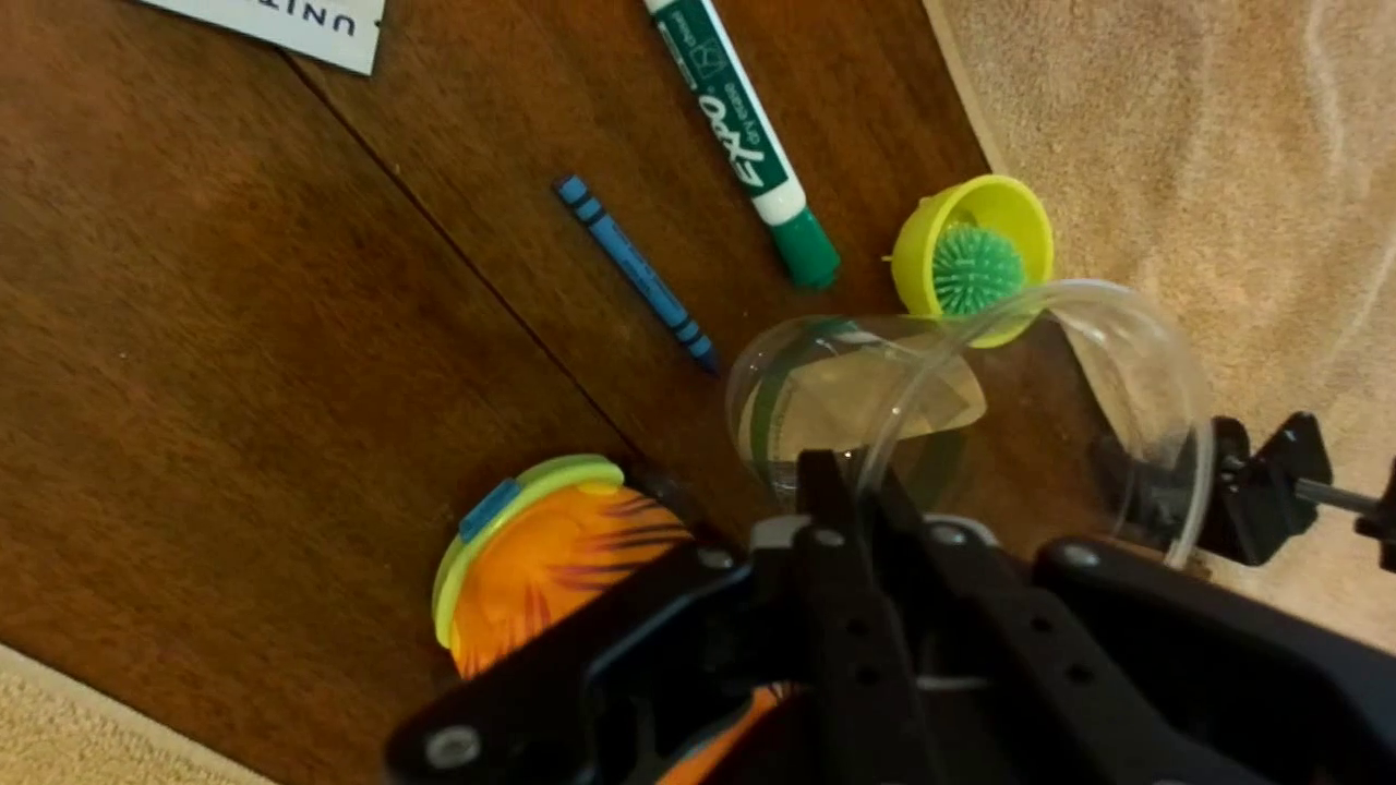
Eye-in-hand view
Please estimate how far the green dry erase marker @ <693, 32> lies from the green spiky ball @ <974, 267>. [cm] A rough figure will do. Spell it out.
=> twelve centimetres
